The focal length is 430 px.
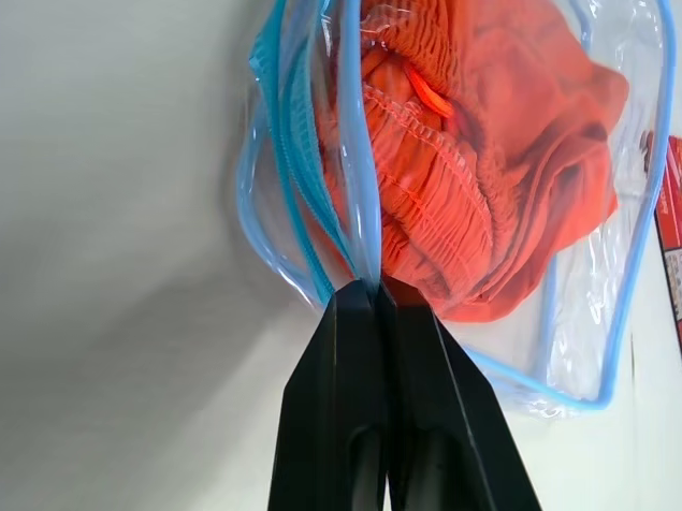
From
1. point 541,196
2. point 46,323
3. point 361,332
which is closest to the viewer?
point 361,332

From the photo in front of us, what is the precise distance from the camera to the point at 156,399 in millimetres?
112

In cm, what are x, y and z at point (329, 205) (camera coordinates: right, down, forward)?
(-0.3, -1.1, 9.6)

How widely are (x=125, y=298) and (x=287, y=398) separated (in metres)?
0.070

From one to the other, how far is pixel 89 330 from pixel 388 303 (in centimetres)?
7.8

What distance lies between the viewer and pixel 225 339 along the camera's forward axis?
12.5 centimetres

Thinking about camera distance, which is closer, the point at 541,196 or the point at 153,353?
the point at 153,353

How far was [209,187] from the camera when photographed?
5.10 inches

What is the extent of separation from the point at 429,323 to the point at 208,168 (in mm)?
89

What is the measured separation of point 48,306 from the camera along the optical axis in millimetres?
102

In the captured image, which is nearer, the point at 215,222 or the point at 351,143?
the point at 351,143

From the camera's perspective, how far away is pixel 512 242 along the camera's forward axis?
158mm

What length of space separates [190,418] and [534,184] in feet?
0.477

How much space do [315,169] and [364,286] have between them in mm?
31

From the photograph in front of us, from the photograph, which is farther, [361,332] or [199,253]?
[199,253]

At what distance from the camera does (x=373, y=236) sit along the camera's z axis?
8.9 cm

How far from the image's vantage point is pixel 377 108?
0.409 feet

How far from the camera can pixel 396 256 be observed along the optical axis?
0.126m

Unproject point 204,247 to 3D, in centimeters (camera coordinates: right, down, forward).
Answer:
(-4.1, -0.2, 12.6)

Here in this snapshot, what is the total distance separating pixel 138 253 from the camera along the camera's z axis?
0.381 feet

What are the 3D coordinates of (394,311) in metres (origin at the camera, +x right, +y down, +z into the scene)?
(0.009, 0.010, 0.075)

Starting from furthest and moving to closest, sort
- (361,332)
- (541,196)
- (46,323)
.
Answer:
(541,196), (46,323), (361,332)
